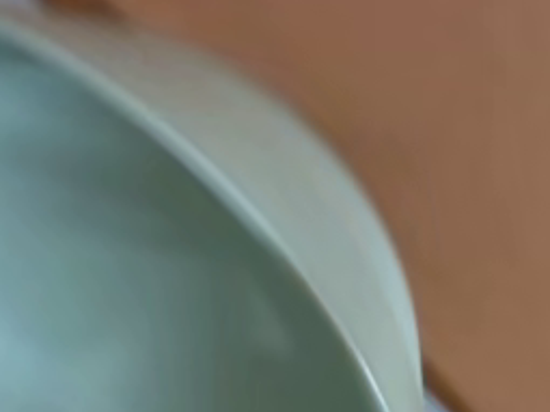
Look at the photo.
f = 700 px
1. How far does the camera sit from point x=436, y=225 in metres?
Roughly 0.224m
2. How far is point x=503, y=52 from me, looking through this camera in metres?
Roughly 0.200m
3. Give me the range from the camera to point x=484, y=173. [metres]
Roughly 0.216m
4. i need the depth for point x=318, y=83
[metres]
Roughly 0.215m
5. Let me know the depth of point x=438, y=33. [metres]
Roughly 0.203m
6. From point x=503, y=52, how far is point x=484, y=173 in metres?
Roughly 0.039m
